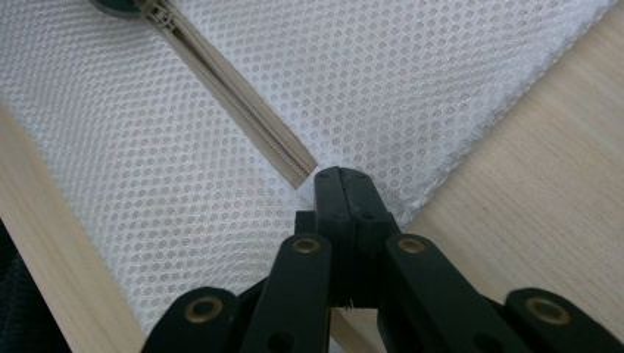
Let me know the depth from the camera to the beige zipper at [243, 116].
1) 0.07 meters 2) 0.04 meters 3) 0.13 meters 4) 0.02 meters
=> 3
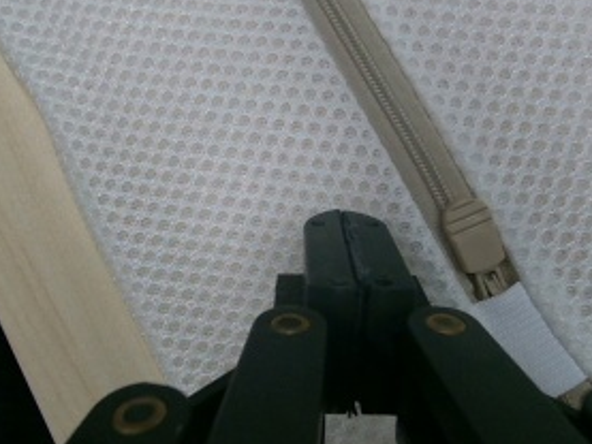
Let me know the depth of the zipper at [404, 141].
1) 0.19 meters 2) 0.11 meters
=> 2
